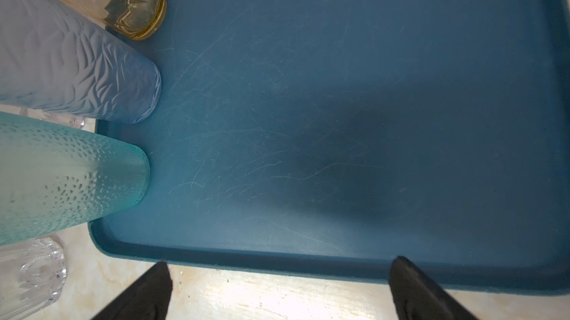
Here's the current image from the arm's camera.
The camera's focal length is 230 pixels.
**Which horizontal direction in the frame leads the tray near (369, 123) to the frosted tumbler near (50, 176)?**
Left.

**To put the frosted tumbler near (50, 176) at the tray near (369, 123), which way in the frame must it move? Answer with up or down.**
Up.

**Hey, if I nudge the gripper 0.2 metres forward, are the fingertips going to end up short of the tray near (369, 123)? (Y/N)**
N.

